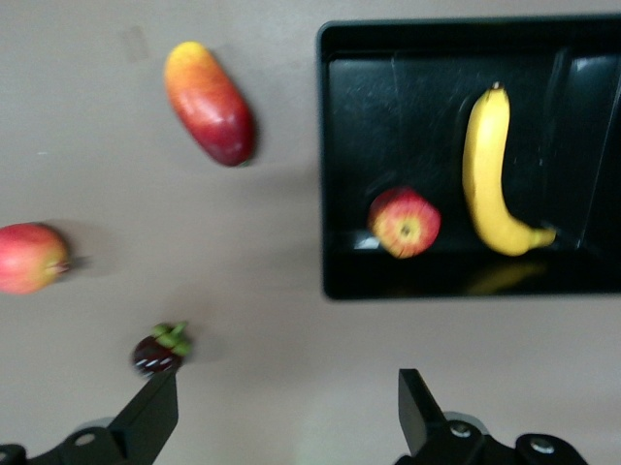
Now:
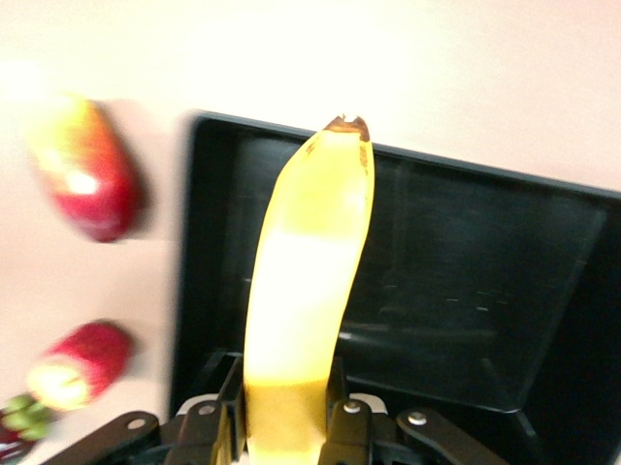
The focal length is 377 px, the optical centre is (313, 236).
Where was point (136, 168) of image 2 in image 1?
[245, 102]
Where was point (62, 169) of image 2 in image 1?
[203, 102]
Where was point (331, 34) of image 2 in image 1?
out of view
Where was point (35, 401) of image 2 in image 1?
[173, 327]
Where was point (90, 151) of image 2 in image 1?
[221, 85]
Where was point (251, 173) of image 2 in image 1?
[343, 91]
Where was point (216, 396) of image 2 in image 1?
on the gripper
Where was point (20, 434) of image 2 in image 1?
[172, 350]
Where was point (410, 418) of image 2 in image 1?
on the gripper
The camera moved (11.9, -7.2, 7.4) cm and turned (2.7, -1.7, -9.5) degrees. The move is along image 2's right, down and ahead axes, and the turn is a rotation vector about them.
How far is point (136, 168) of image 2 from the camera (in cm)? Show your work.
Match in image 1: (245, 102)
Lens distortion: small
With the camera's turn undone = (245, 102) rotated by (-2.7, 1.7, 9.5) degrees = (279, 114)
Shift in x = 279 - 136 = 143 px
Pixels from centre = 279 - 313 = -34 px
Depth = (focal length * move right - pixels from centre * move ahead) / shift = (377 * 11.9 - (-34) * 7.4) / 143 = (4486.3 - (-251.6)) / 143 = 4737.9 / 143 = 33.1 cm
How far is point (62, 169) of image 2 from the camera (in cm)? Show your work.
Match in image 1: (203, 102)
Lens distortion: small
With the camera's turn undone = (203, 102) rotated by (-2.7, 1.7, 9.5) degrees = (238, 108)
Shift in x = 238 - 62 = 176 px
Pixels from centre = 238 - 313 = -75 px
Depth = (focal length * move right - pixels from centre * move ahead) / shift = (377 * 11.9 - (-75) * 7.4) / 176 = (4486.3 - (-555)) / 176 = 5041.3 / 176 = 28.6 cm
